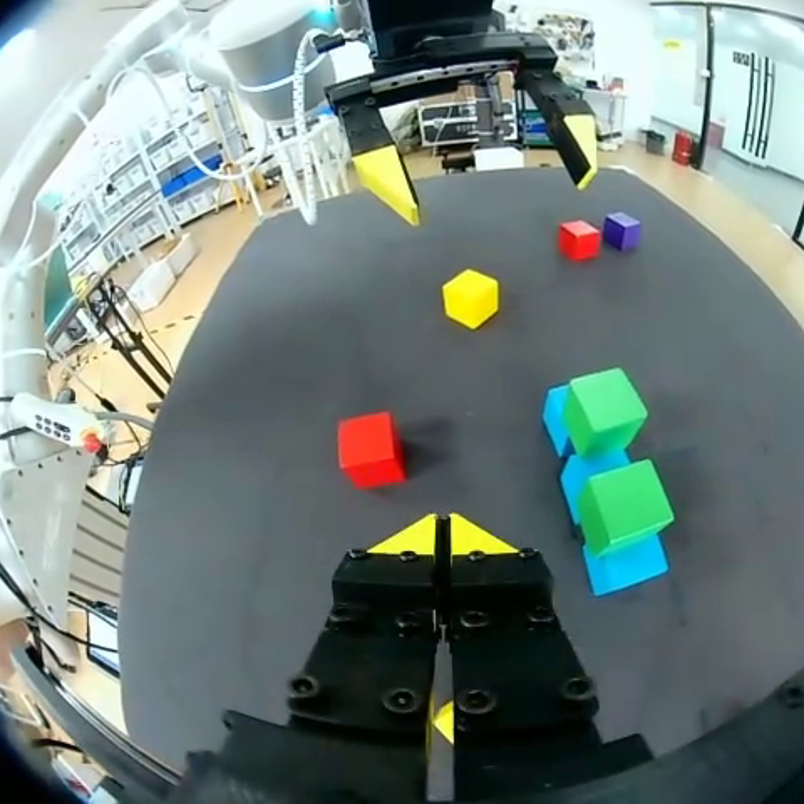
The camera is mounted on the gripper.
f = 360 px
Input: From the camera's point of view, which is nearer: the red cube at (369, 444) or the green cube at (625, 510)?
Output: green cube
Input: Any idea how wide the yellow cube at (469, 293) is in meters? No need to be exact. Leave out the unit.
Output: 0.05
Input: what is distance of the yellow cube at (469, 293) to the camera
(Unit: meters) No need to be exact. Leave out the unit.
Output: 0.26
